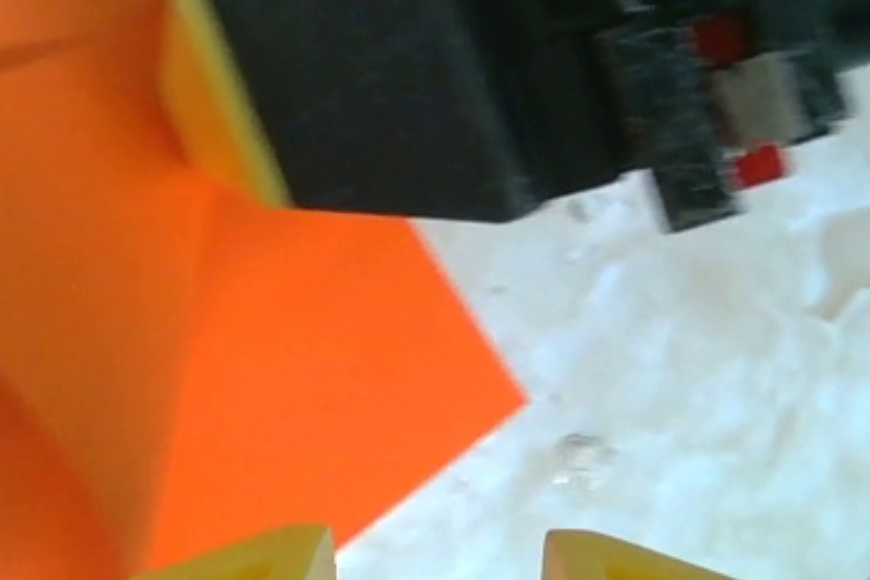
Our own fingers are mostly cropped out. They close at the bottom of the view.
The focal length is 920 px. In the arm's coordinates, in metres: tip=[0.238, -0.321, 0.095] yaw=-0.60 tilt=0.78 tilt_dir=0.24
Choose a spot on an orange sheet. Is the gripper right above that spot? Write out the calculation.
Orange sheet: pixel (131, 367)
Going straight down, the gripper lands at: (184, 467)
Offset right in the picture ≈ -0.010 m
Offset up in the picture ≈ 0.018 m
Picture right, in the arm's axes = (cos(yaw), sin(yaw)) = (cos(-0.60), sin(-0.60)) = (0.825, -0.565)
Picture up, in the arm's axes = (-sin(yaw), cos(yaw)) = (0.565, 0.825)
Move = offset right * picture right + offset up * picture up = -0.010 * (0.825, -0.565) + 0.018 * (0.565, 0.825) = (0.002, 0.020) m
Target = tip + move = (0.238, -0.321) + (0.002, 0.020) = (0.240, -0.301) m
Distance to move = sqrt(0.002^2 + 0.020^2) = 0.02010 m
Lined up (within 0.02 m)? 0.02010 >= 0.02, so no
